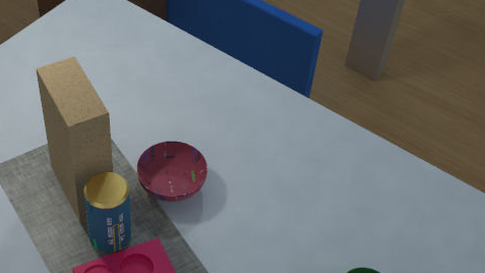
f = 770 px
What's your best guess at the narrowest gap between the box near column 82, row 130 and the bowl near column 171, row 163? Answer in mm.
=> 48
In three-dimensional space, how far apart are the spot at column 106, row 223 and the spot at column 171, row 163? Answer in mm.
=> 213
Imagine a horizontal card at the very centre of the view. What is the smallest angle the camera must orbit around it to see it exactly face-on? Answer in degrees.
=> 42
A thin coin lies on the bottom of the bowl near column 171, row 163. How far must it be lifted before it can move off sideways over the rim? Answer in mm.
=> 37
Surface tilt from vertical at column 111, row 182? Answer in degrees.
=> 90
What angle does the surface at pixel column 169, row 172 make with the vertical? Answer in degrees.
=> 90
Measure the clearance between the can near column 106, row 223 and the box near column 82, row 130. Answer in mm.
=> 9
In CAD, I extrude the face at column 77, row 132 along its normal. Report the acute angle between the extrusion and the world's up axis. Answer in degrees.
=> 90
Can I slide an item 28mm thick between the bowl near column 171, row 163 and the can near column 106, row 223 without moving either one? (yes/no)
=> yes
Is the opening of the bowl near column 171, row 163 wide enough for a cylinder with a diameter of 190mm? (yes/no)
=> no
